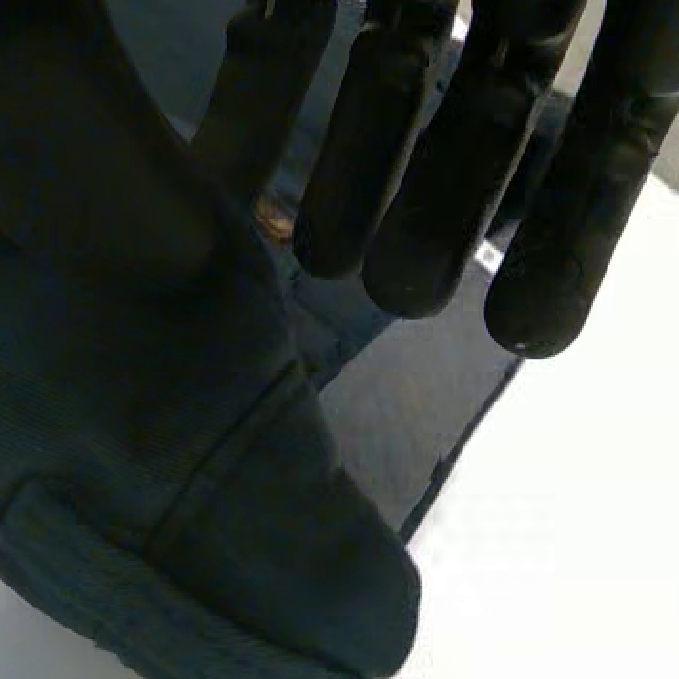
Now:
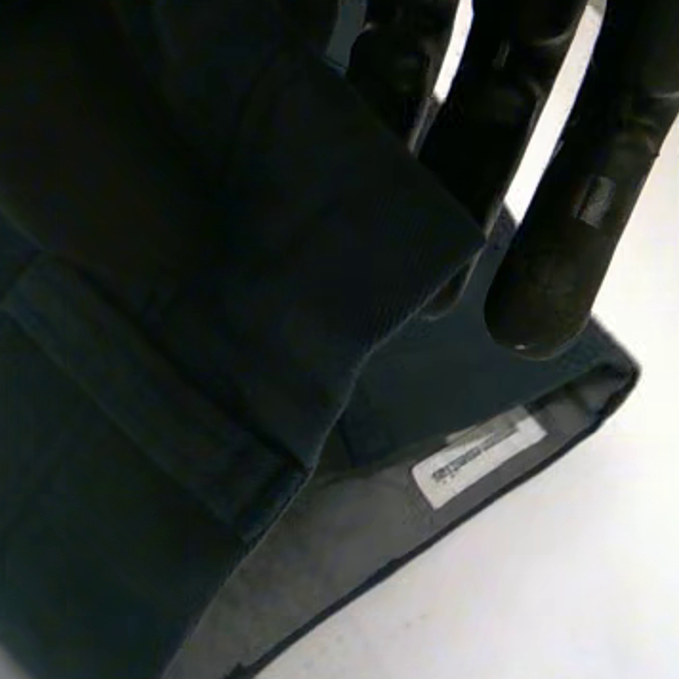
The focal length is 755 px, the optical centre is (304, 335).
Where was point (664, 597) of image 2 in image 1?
out of view
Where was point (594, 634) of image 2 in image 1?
out of view
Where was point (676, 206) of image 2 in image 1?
[650, 225]
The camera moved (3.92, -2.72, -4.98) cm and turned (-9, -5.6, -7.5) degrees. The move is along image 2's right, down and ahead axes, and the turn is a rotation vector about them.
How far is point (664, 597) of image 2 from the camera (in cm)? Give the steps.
Match in image 1: out of view, so can't triangulate
Depth ≈ 30.4 cm
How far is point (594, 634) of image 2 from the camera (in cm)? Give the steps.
Match in image 1: out of view, so can't triangulate
Depth ≈ 27.6 cm
